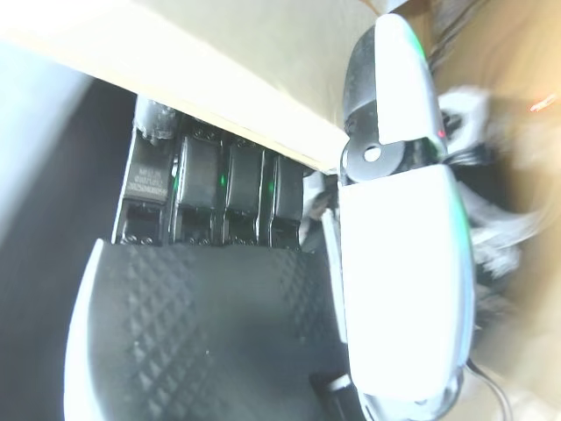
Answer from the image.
**Question:** Which one's further back, point 443,16 or point 506,84?
**Answer:** point 443,16

**Question:** Looking at this photo, what's the depth of point 444,73, in inches? Number only.
**Answer:** 25.7

**Question:** Camera-to-point 511,56 range, in inches? Number only.
**Answer:** 19.9

**Question:** Point 443,16 to point 445,98, how far, in inches? Number only.
**Answer:** 9.6

**Question:** Camera distance of point 491,12, in inches? Number only.
**Answer:** 22.5

